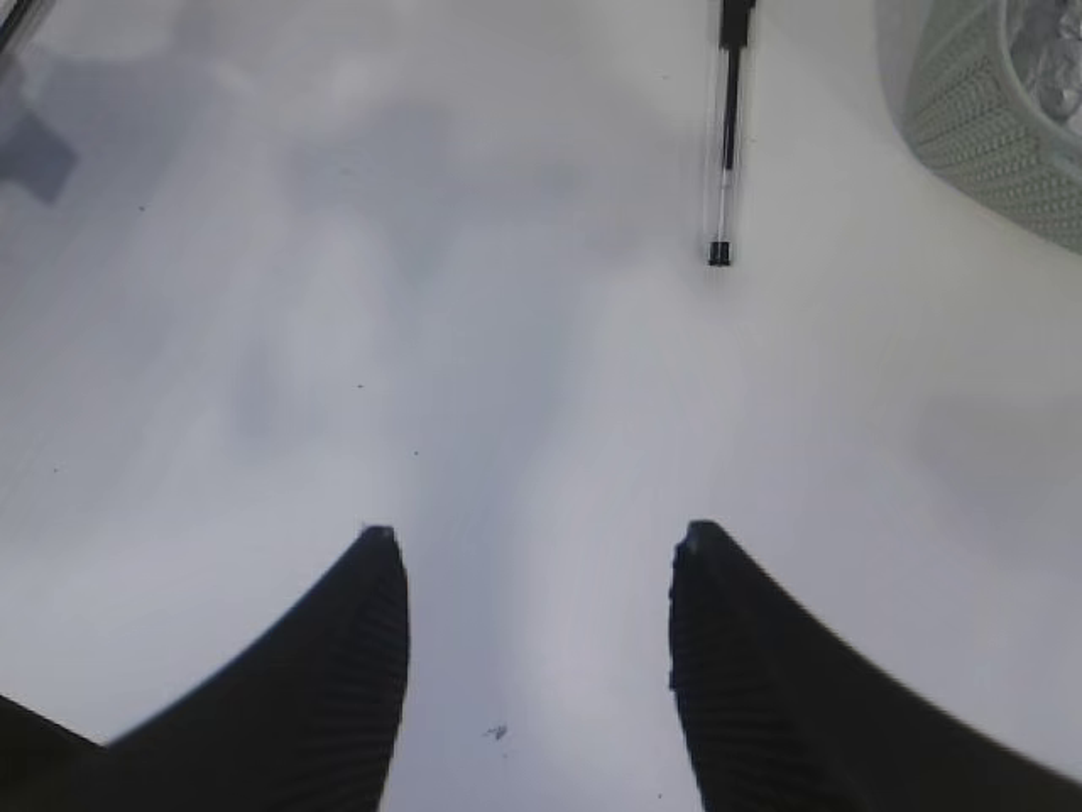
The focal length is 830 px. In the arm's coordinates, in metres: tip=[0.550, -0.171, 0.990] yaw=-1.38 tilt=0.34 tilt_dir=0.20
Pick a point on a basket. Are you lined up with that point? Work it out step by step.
Basket: at (979, 119)
Spot straight below the gripper: (528, 398)
Error right in the picture: about 0.137 m
Error up in the picture: about 0.092 m
Picture right, in the arm's axes = (cos(yaw), sin(yaw)) = (cos(-1.38), sin(-1.38)) = (0.190, -0.982)
Picture up, in the arm's axes = (-sin(yaw), cos(yaw)) = (0.982, 0.190)
Move = error right * picture right + error up * picture up = 0.137 * (0.190, -0.982) + 0.092 * (0.982, 0.190) = (0.116, -0.117) m
New position = tip + move = (0.550, -0.171) + (0.116, -0.117) = (0.666, -0.288) m
Distance to move = sqrt(0.116^2 + (-0.117)^2) = 0.165 m
Lined up (within 0.02 m)? 0.165 >= 0.02, so no
